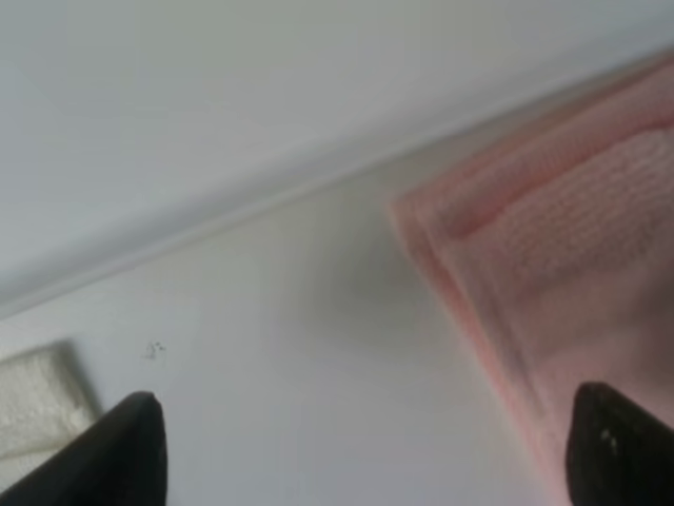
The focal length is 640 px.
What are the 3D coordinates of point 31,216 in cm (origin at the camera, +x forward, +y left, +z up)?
(15.1, 7.2, 0.8)

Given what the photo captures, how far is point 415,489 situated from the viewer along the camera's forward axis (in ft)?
0.542

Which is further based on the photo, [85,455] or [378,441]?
[378,441]

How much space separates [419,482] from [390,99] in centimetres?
9.6

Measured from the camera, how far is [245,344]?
15.8 cm

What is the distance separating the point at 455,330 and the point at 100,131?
0.095 meters

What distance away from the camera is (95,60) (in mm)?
144

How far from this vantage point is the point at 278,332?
0.157 metres

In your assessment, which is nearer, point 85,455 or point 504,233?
point 85,455

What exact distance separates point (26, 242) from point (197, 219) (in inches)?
1.61

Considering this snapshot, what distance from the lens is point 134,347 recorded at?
15.8 centimetres

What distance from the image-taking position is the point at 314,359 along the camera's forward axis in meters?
0.158

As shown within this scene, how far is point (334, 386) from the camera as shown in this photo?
160mm

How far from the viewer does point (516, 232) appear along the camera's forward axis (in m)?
0.148

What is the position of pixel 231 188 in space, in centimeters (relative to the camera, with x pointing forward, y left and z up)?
(14.9, 2.5, 1.5)

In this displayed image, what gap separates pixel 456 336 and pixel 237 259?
56 millimetres

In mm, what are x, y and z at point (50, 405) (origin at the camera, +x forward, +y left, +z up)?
(163, 72, -39)

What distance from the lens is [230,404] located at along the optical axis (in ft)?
0.529

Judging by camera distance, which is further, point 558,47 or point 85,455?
point 558,47

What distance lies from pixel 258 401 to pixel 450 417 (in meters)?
0.048

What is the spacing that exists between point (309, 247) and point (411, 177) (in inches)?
1.14
